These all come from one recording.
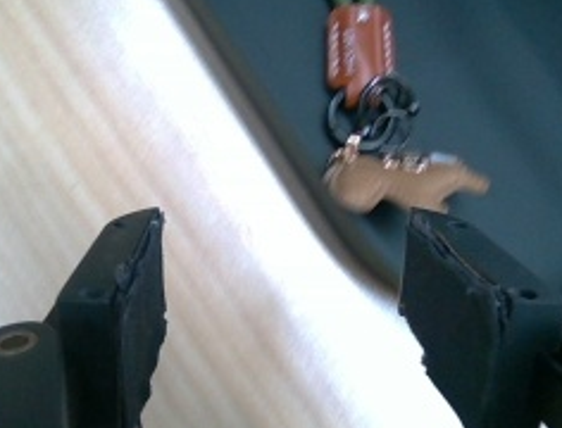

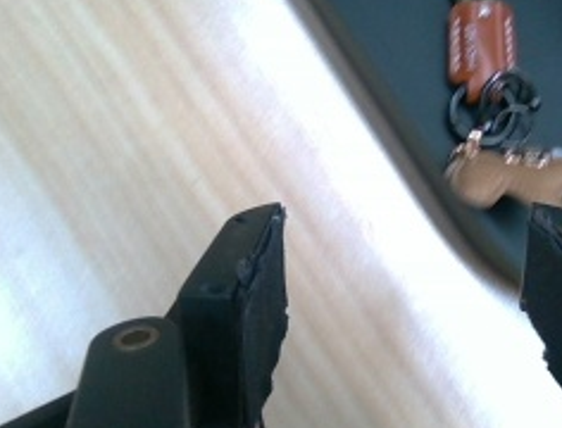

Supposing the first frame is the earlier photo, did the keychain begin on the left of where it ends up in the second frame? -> Yes
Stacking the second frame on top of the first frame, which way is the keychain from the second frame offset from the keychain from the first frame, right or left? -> Right
